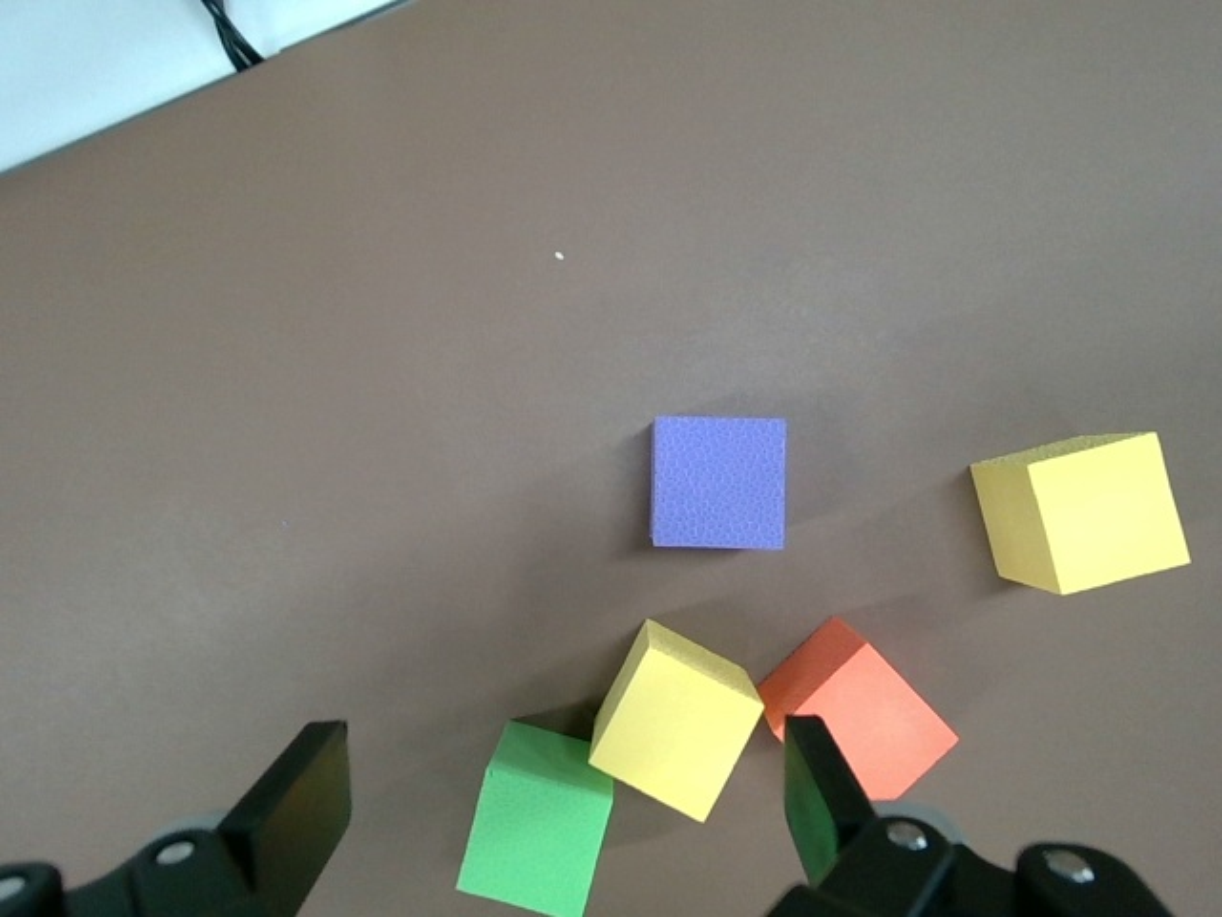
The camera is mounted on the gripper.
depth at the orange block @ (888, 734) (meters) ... 0.34
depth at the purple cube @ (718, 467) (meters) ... 0.34
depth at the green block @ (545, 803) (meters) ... 0.34
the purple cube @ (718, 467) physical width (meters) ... 0.06
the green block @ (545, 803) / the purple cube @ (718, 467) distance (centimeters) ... 18
